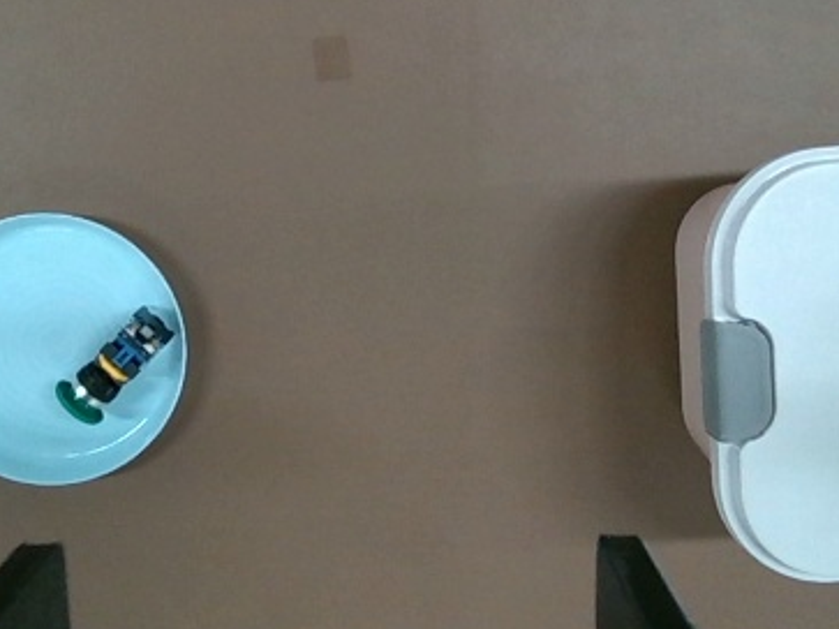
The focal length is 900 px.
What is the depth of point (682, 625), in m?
0.119
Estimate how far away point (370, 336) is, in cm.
62.0
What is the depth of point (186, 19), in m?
0.605
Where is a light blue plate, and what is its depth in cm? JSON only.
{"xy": [28, 297], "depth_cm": 61.0}
